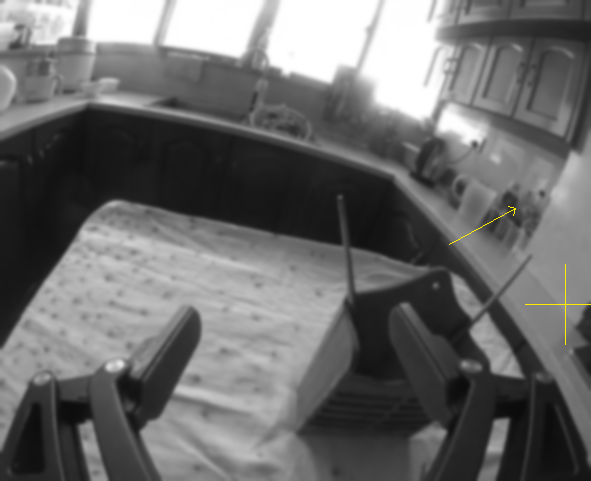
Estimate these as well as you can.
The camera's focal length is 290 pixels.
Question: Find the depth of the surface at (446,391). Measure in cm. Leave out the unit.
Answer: 6.4

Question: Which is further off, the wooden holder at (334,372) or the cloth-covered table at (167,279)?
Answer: cloth-covered table

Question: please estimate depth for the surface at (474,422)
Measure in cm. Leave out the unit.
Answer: 4.8

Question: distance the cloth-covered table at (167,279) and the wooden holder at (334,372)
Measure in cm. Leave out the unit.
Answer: 26.5

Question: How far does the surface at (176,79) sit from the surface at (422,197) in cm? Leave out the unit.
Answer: 144.3

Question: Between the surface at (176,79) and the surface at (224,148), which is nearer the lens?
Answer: surface at (224,148)

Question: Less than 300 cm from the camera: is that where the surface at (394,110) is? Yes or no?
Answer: yes

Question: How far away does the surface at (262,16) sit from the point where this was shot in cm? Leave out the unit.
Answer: 136.5

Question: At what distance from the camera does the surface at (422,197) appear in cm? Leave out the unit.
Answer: 101.7

